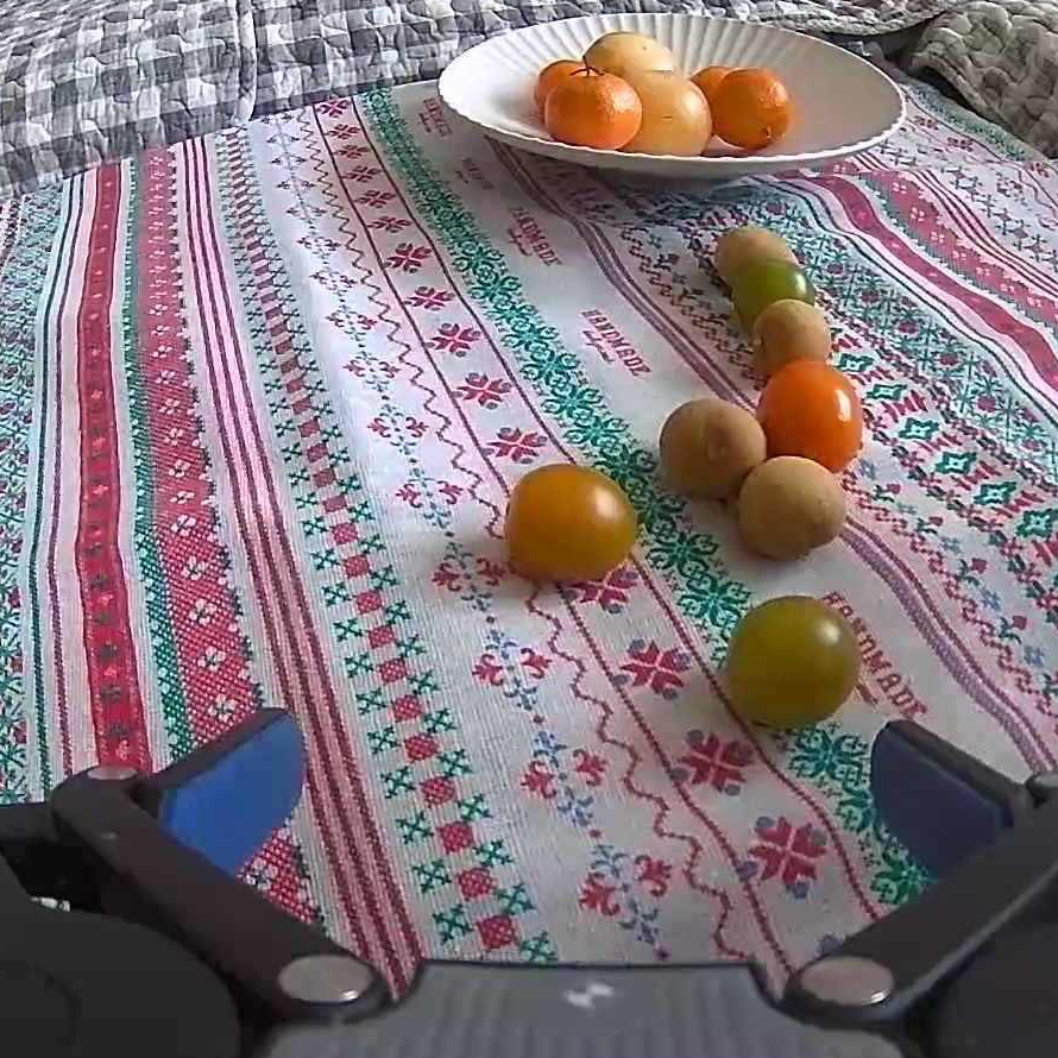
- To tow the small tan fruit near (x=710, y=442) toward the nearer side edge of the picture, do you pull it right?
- yes
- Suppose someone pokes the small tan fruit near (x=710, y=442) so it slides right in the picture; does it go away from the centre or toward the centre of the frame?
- away from the centre
